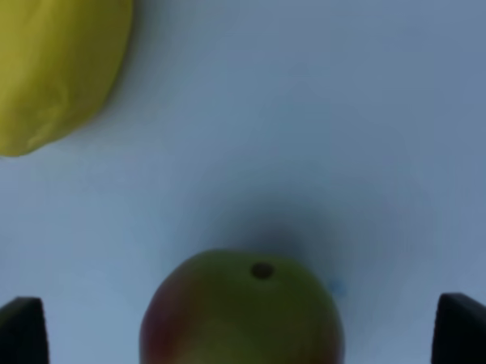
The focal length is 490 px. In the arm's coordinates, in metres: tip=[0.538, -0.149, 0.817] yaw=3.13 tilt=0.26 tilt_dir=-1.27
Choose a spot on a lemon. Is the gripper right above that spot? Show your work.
Lemon: at (45, 57)
Spot straight below the gripper: (250, 271)
Error right in the image ≈ -0.063 m
Error up in the image ≈ 0.069 m
Image right, in the arm's axes = (cos(yaw), sin(yaw)) = (cos(3.13), sin(3.13)) = (-1.000, 0.012)
Image up, in the arm's axes = (-sin(yaw), cos(yaw)) = (-0.012, -1.000)
Move = error right * image right + error up * image up = -0.063 * (-1.000, 0.012) + 0.069 * (-0.012, -1.000) = (0.062, -0.070) m
Goal = tip + move = (0.538, -0.149) + (0.062, -0.070) = (0.600, -0.219) m
Distance to move = sqrt(0.062^2 + (-0.070)^2) = 0.094 m
Lined up (within 0.02 m)? 0.094 >= 0.02, so no
